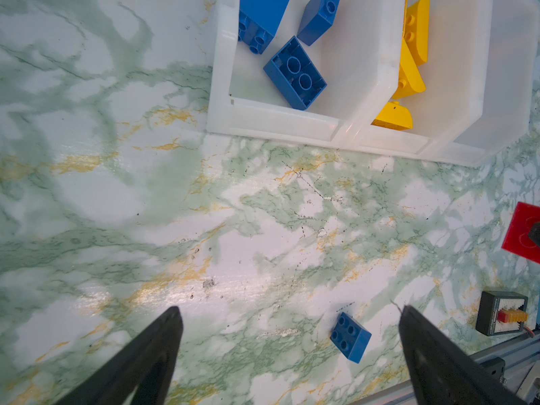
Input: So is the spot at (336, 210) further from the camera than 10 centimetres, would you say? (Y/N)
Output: Y
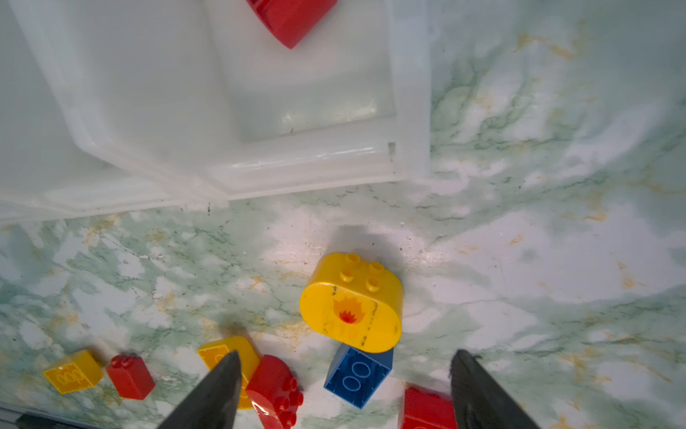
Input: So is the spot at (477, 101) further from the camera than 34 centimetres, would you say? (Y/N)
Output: N
